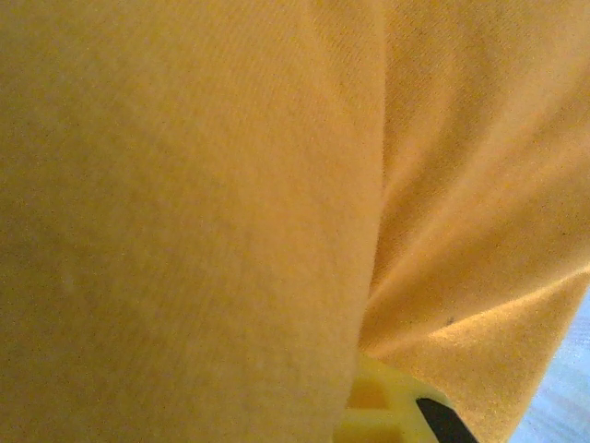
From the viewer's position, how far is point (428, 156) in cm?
11.2

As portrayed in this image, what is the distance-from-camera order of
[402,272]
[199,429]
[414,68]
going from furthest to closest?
[402,272] → [414,68] → [199,429]

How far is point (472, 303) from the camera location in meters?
0.133

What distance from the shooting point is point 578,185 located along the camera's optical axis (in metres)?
0.135

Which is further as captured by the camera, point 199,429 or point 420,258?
point 420,258

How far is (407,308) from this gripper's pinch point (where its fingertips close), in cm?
5.3

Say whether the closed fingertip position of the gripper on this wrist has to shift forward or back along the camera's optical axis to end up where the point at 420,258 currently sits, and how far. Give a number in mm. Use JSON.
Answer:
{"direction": "forward", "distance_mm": 30}

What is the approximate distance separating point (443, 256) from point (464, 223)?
1.4cm

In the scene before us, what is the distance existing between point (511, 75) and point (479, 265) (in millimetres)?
66

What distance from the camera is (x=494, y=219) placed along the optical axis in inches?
5.28

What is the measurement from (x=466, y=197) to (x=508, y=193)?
0.080 feet

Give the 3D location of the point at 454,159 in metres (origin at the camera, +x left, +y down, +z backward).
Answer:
(-0.051, -0.020, -0.112)

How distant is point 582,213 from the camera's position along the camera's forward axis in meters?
0.136

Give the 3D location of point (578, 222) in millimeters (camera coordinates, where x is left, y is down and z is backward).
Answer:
(-110, 0, -136)

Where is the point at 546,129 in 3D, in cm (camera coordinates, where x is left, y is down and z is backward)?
(-9.3, -3.4, -13.0)

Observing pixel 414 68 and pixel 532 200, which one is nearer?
pixel 414 68

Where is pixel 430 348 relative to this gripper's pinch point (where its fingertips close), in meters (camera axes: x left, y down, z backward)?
(-0.054, 0.013, -0.047)

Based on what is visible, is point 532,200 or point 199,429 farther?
point 532,200

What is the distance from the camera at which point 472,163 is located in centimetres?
11.4

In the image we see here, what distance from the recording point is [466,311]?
0.436 ft

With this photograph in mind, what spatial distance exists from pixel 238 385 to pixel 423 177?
0.278ft

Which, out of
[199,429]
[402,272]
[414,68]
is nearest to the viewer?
[199,429]

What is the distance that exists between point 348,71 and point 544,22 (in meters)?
0.072

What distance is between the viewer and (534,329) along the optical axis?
0.142m

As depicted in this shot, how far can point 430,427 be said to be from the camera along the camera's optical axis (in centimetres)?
5.5
